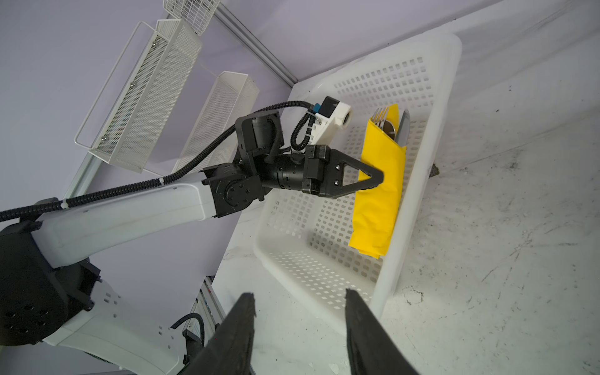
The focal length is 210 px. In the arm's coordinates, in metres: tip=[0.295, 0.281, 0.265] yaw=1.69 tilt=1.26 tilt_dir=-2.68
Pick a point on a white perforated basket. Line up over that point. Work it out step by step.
White perforated basket: at (405, 74)
Going straight down, the gripper lands at: (454, 329)
Gap right in the picture: about 0.077 m (measured in the arm's xy plane; from this camera angle, the point appears left of the landing spot)
Gap up in the picture: about 0.291 m
Picture right, in the arm's axes = (cos(yaw), sin(yaw)) = (cos(1.69), sin(1.69)) = (-0.119, 0.993)
Picture up, in the arm's axes = (-sin(yaw), cos(yaw)) = (-0.993, -0.119)
Move = gap right * picture right + gap up * picture up = 0.077 * (-0.119, 0.993) + 0.291 * (-0.993, -0.119) = (-0.298, 0.042) m
New position = tip + move = (0.295, 0.281) + (-0.298, 0.042) = (-0.003, 0.323) m
Distance to move = sqrt((-0.298)^2 + 0.042^2) = 0.301 m
Lined up already (within 0.02 m)? 0.301 >= 0.02, so no
